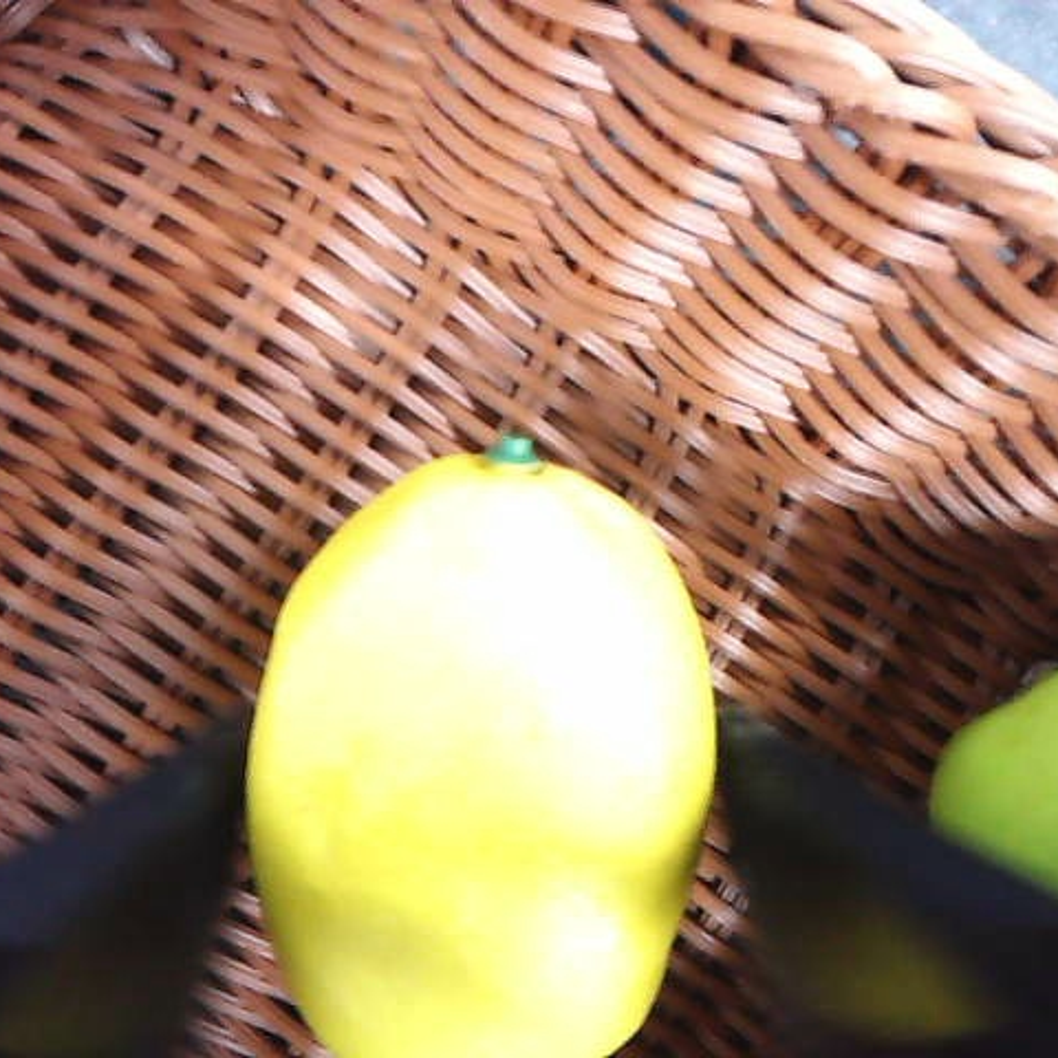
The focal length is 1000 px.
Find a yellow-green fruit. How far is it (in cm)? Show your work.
Location: (479, 770)
Endpoints: (252, 747), (713, 747)
Apparent size = 713 - 252 = 461 px
True size ≈ 5.1 cm
Distance from the camera = focal length · true size / apparent size = 1000 · 5.1 / 461 = 11.1 cm
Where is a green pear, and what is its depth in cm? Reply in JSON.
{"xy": [1052, 783], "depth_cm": 11.3}
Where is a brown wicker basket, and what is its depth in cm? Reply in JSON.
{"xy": [137, 281], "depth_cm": 15.1}
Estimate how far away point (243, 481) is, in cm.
15.5
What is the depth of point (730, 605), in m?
0.157
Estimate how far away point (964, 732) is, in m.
0.129
